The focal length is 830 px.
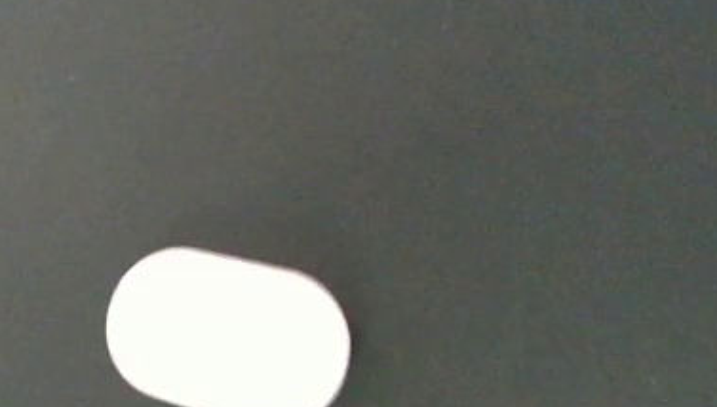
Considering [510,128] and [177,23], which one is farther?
[177,23]

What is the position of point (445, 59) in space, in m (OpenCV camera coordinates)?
(0.023, -0.039, 0.238)

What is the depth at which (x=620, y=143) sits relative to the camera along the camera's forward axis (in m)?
0.218

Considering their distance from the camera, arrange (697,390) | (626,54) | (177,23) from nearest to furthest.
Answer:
(697,390), (626,54), (177,23)

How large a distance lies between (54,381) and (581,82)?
0.168m

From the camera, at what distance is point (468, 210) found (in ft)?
0.725

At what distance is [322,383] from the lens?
0.196m

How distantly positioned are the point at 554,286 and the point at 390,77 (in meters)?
0.074

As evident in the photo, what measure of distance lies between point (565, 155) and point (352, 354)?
0.242 feet

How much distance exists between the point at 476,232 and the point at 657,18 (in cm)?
7.1

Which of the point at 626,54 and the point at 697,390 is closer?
the point at 697,390

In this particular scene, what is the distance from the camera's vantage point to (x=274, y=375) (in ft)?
0.652

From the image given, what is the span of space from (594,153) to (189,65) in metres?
0.122

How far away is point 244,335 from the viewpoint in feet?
0.658

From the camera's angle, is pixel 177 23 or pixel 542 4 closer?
pixel 542 4

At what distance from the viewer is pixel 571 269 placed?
21.0 centimetres

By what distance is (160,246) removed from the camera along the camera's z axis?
23.9cm

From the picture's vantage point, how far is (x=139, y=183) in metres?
0.248

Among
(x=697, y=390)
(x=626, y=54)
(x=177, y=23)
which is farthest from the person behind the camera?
(x=177, y=23)

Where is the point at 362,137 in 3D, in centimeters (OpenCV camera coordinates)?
(0.0, -1.8, 23.5)

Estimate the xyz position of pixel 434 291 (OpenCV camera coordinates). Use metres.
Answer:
(0.018, 0.023, 0.216)

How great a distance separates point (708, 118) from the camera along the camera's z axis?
21.5 centimetres
